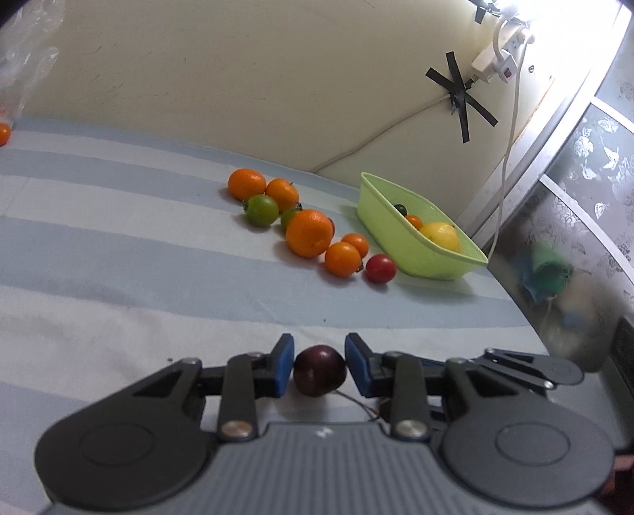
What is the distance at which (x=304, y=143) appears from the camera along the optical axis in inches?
16.74

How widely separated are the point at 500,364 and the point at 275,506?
0.647 feet

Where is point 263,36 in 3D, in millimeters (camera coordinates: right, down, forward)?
(-77, -303, 281)

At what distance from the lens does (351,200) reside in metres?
0.442

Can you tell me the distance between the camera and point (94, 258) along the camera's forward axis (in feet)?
0.480

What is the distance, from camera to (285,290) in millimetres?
216

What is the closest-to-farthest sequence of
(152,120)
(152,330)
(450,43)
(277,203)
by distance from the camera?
1. (152,330)
2. (277,203)
3. (152,120)
4. (450,43)

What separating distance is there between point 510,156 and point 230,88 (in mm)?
619

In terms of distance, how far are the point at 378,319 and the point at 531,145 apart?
621mm

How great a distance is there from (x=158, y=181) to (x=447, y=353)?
32.1 cm

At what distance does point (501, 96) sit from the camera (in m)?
0.445

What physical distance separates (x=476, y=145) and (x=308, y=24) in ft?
1.407

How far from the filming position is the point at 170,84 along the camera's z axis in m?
0.284

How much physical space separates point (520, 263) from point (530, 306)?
0.349ft

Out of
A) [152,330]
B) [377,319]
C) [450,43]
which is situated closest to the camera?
[152,330]

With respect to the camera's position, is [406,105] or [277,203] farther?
[406,105]

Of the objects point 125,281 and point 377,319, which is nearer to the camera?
point 125,281

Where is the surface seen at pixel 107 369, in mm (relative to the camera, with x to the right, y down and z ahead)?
(-106, 47, 110)

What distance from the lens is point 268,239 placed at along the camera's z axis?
25.2 cm

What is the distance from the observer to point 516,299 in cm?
60.2

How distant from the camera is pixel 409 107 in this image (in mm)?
425

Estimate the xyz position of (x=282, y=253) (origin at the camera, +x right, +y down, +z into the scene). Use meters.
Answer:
(-0.035, -0.016, 0.247)

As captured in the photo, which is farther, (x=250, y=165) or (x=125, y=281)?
(x=250, y=165)
